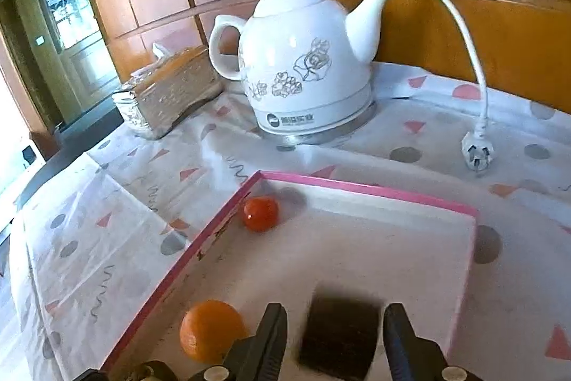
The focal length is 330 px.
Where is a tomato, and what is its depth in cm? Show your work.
Position in the image: (260, 214)
Opposite edges: (241, 214), (279, 214)
Size in the image = 279 − 241 = 38 px
Real size ≈ 3.1 cm
Depth = focal length × real size / size in the image = 330 × 3.1 / 38 = 26.9 cm
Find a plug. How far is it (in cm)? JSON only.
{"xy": [475, 157], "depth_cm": 28.1}
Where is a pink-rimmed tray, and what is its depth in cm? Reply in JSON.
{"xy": [358, 191], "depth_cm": 24.6}
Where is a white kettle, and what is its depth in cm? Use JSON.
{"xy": [307, 66], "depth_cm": 29.3}
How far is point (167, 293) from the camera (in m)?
0.207
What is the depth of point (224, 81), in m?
0.533
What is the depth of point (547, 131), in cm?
29.3
